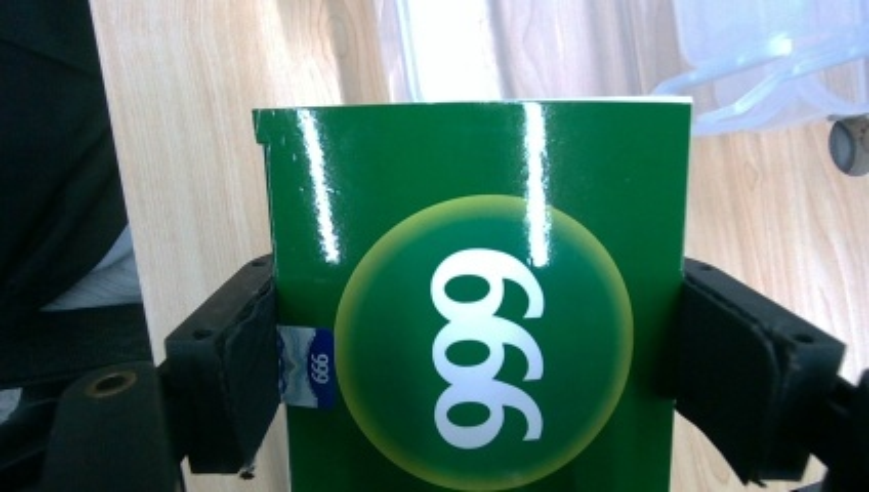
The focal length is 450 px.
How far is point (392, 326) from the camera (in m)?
0.080
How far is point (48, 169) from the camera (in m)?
0.279
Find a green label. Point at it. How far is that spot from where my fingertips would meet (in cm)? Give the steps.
Where the fingertips would meet: at (468, 280), depth ≈ 11.2 cm
Green label: at (484, 322), depth ≈ 8.0 cm
Forward = object depth - fingertip depth = 8.0 - 11.2 = -3.2 cm
Right of the fingertips ≈ 0.0 cm
Down from the fingertips ≈ 0.5 cm
Distance = √(forward² + right² + down²) = √((-3.2)² + 0.0² + 0.5²) = 3.2 cm
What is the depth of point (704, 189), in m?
0.320
